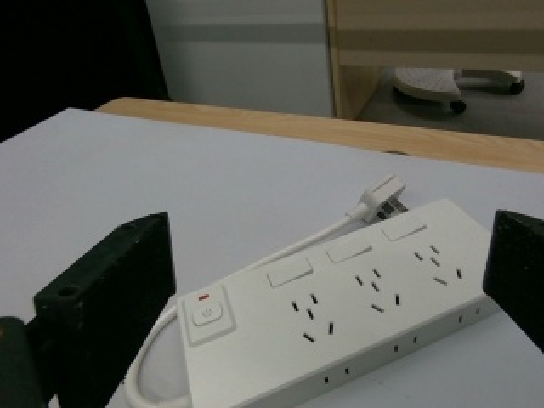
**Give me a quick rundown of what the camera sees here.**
A white power strip lies on a pale tabletop between two dark gripper fingers, with its cord and plug behind it. Past the wooden edge there's a grey panel, and part of a wheeled base on the floor at the upper right.

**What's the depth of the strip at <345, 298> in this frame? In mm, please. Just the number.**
222

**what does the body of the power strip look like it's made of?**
White plastic

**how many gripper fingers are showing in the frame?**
Two gripper fingers are showing, one on each side.

